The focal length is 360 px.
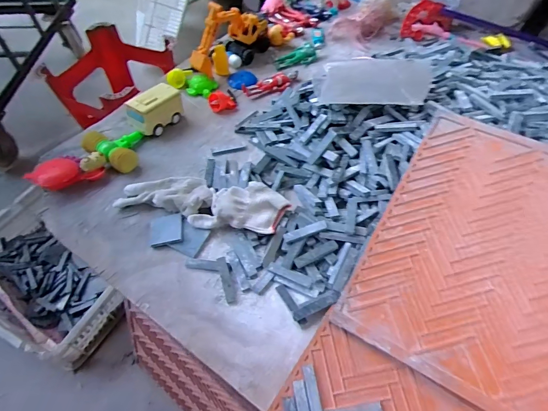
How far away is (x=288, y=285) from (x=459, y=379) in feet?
0.752

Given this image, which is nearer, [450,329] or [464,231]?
[450,329]

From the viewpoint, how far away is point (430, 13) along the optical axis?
0.830 m

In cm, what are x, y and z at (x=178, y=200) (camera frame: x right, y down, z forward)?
(-14.3, -0.7, 53.6)

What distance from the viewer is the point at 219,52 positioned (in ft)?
2.333

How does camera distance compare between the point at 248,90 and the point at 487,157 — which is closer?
the point at 487,157

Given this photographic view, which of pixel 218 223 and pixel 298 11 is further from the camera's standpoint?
pixel 298 11

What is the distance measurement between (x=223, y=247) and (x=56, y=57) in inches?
35.83

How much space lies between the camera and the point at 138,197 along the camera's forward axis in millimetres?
555

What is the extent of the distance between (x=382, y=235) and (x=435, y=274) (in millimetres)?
82

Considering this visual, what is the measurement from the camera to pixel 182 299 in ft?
1.618

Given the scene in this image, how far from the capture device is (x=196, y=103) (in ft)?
2.302

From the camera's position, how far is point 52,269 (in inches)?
31.89

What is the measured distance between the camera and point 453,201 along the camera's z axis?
0.494 m

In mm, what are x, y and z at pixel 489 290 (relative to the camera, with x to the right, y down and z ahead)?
(265, 105, 439)

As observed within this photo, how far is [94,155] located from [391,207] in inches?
17.92

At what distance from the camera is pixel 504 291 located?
436 millimetres

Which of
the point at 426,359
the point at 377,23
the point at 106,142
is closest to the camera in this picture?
the point at 426,359

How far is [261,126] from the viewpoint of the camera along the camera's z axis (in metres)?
0.657

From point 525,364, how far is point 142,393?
0.723m

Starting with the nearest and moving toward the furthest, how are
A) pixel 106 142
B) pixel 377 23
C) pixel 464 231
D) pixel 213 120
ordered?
pixel 464 231
pixel 106 142
pixel 213 120
pixel 377 23

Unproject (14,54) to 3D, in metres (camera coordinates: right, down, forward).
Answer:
(-0.658, -0.384, 0.911)

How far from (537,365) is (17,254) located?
92.4cm
